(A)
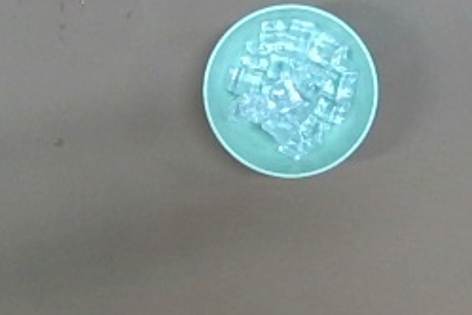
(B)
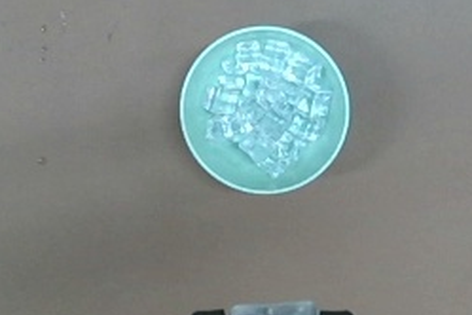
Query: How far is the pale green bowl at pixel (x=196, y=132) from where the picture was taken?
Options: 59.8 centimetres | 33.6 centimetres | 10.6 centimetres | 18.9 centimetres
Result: 59.8 centimetres
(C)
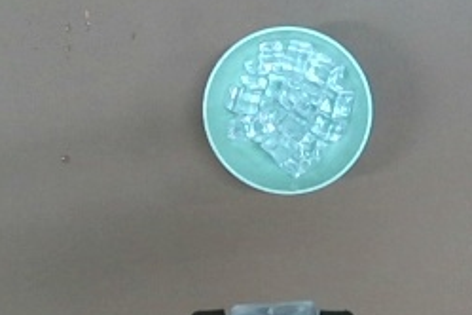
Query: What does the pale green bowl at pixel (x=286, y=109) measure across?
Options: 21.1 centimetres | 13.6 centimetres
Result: 13.6 centimetres
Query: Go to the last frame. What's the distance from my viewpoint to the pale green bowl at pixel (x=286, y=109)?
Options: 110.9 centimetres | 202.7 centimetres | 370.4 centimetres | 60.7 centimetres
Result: 60.7 centimetres
